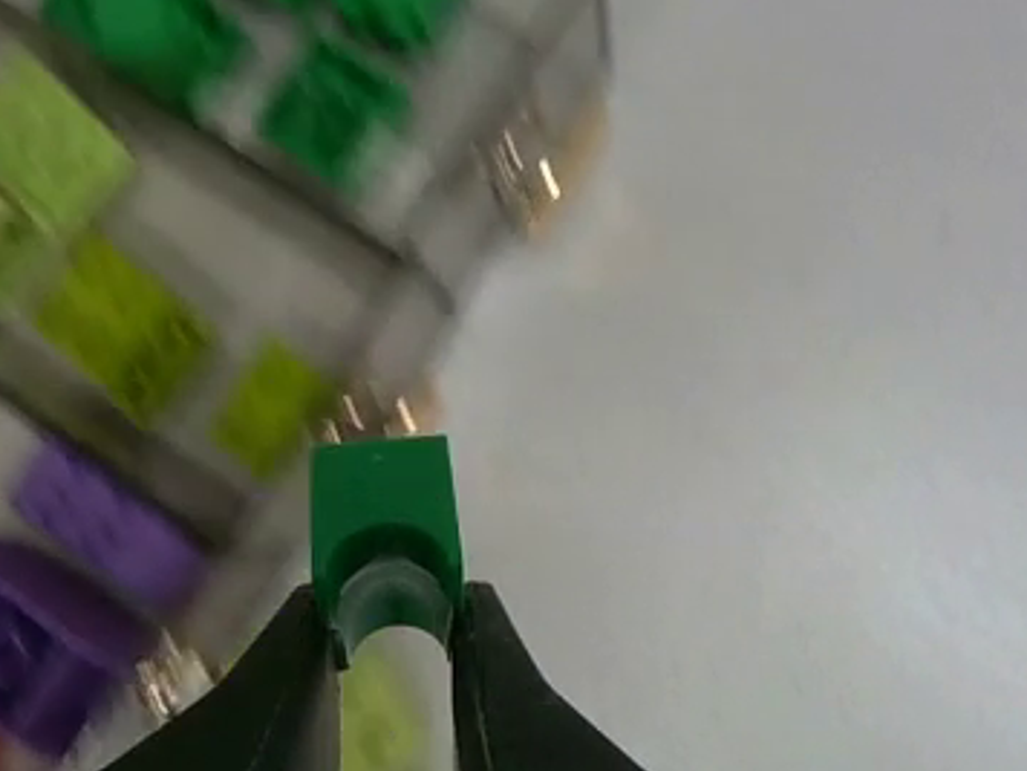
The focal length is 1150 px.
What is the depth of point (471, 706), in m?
0.103
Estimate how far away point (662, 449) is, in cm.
30.3
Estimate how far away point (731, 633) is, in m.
0.297
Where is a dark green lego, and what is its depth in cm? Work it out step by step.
Location: (336, 99)
Opposite edges: (299, 162), (373, 66)
Size in pixels = sqrt((373 - 299)^2 + (162 - 66)^2) = 121 px
Real size: about 3.2 cm
Distance from the camera = focal length * real size / size in pixels = 1150 * 3.2 / 121 = 30.4 cm
